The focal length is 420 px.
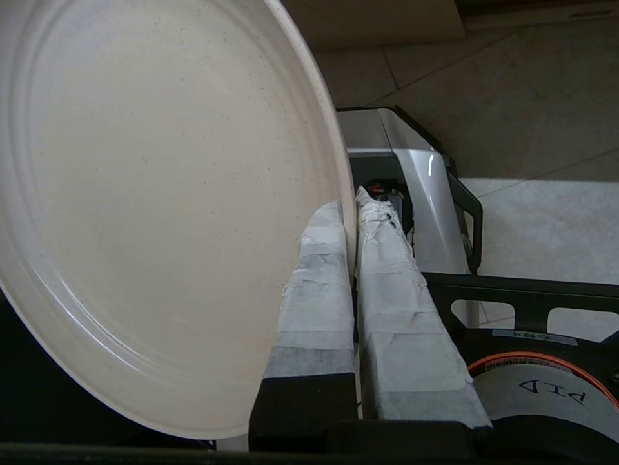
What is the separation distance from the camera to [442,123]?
1.066 m

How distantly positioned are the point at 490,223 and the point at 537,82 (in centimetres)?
35.6

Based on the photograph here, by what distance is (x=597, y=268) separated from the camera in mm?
1004

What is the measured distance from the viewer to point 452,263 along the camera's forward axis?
79.8cm

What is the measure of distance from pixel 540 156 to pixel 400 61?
425 mm

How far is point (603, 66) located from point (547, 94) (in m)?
0.118

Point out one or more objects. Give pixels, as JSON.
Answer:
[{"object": "dish", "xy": [147, 212]}]

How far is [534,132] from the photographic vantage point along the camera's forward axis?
0.981 meters

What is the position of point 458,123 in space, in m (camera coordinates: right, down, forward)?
(0.384, -0.279, 1.049)

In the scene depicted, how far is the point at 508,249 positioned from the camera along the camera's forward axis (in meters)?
1.083

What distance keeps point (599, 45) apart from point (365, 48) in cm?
53.3

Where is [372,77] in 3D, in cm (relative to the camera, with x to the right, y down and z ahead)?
(17.1, -41.8, 110.7)

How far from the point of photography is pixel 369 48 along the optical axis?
3.560 feet

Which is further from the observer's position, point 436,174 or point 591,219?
point 591,219

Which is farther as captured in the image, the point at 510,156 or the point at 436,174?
the point at 510,156

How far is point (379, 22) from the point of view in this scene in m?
0.758

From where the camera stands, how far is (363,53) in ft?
3.598
